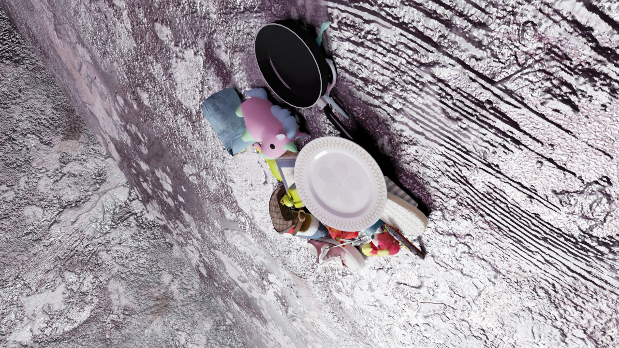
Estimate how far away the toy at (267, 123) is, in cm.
117.3
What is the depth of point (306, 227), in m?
1.372
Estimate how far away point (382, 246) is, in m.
1.091
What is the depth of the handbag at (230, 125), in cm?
131.9
